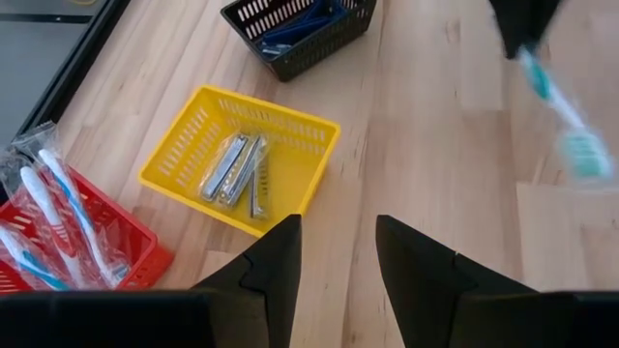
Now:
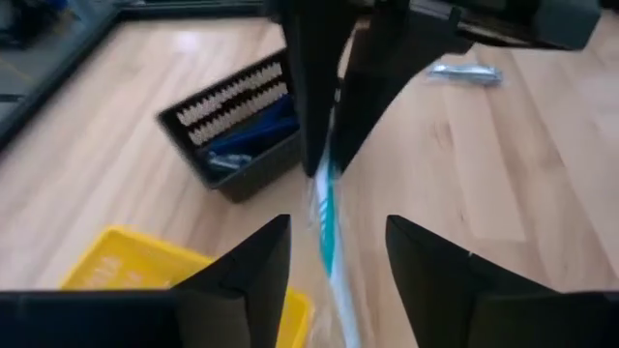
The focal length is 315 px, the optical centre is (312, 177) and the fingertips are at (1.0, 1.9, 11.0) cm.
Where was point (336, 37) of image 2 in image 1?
out of view
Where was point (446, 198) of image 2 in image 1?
[446, 80]
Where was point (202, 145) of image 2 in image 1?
[256, 37]
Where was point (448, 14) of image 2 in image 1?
out of view
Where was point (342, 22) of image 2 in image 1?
out of view
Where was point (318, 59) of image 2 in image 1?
out of view
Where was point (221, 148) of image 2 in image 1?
[270, 39]
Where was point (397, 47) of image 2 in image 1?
out of view
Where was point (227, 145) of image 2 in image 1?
[275, 37]
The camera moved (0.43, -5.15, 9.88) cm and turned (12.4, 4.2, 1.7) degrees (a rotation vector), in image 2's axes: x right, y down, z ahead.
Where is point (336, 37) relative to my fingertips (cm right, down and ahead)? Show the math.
In image 1: out of view, so can't triangulate
Estimated depth ≈ 11.2 cm
Right of the camera = (x - centre x) · depth / focal length = (336 - 312) · 11.2 / 315 = 0.9 cm
Down from the camera = (y - centre y) · depth / focal length = (37 - 177) · 11.2 / 315 = -5.0 cm
Offset = (right, down, depth) - fingertips = (0.9, -5.0, 11.2) - (1.0, 1.9, 11.0) = (-0.1, -6.9, 0.2) cm
Between the fingers? no
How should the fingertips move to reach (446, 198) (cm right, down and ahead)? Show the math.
In image 1: (446, 80)
Lens distortion: small
Without the rotation = (446, 80) rotated by (-12.4, -4.2, -1.7) degrees = (413, 149)
Shift in y = 149 - 198 = -49 px
Pixels from centre = 149 - 177 = -28 px
Depth = (focal length · move down - pixels from centre · move ahead) / shift = (315 · (-5.15) - (-28) · 9.88) / (-49) = (-1622.25 - (-276.64)) / (-49) = -1345.61 / (-49) = 27.5 cm
Right of the camera = (x - centre x) · depth / focal length = (446 - 312) · 27.5 / 315 = 11.7 cm
Down from the camera = (y - centre y) · depth / focal length = (198 - 177) · 27.5 / 315 = 1.8 cm
Offset = (right, down, depth) - fingertips = (11.7, 1.8, 27.5) - (1.0, 1.9, 11.0) = (10.7, -0.1, 16.5) cm
Between the fingers? no
